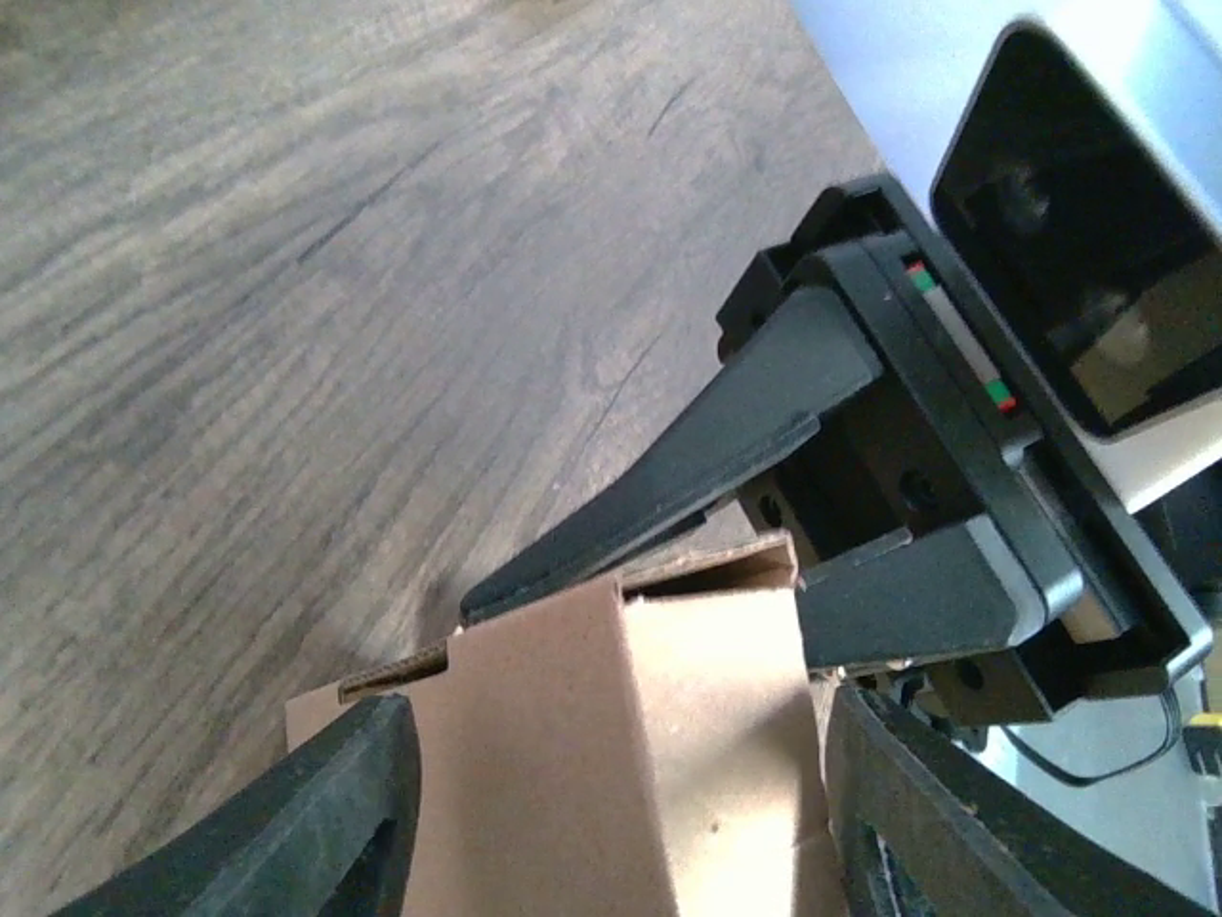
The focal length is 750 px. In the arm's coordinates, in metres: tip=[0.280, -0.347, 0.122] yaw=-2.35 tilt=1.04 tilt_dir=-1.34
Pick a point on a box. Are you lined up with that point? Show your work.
Box: pixel (621, 730)
Spot straight below the gripper: (623, 737)
Gap right in the picture ≈ -0.009 m
Gap up in the picture ≈ 0.001 m
Picture right, in the arm's axes = (cos(yaw), sin(yaw)) = (cos(-2.35), sin(-2.35)) = (-0.703, -0.711)
Picture up, in the arm's axes = (-sin(yaw), cos(yaw)) = (0.711, -0.703)
Move = gap right × picture right + gap up × picture up = -0.009 × (-0.703, -0.711) + 0.001 × (0.711, -0.703) = (0.007, 0.006) m
Goal = tip + move = (0.280, -0.347) + (0.007, 0.006) = (0.287, -0.341) m
Distance to move = √(0.007² + 0.006²) = 0.009 m
Lined up (within 0.02 m)? 0.009 < 0.02, so yes
